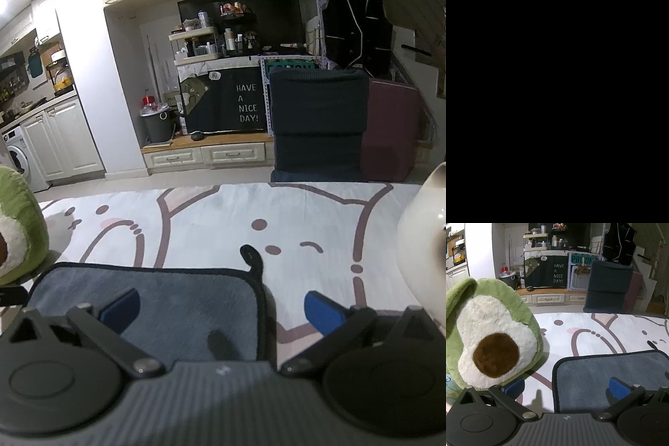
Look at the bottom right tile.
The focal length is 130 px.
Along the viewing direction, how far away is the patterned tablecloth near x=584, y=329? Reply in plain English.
Relative to the camera, the patterned tablecloth near x=584, y=329 sits at a depth of 32.1 centimeters.
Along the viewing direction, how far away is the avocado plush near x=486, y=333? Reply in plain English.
Relative to the camera, the avocado plush near x=486, y=333 sits at a depth of 15.7 centimeters.
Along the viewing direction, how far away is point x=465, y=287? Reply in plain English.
Relative to the camera, point x=465, y=287 sits at a depth of 13.6 centimeters.
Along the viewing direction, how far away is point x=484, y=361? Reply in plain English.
Relative to the camera, point x=484, y=361 sits at a depth of 15.4 centimeters.
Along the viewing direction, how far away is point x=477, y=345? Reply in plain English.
Relative to the camera, point x=477, y=345 sits at a depth of 15.0 centimeters.
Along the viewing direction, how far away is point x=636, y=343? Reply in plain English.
Relative to the camera, point x=636, y=343 sits at a depth of 28.8 centimeters.
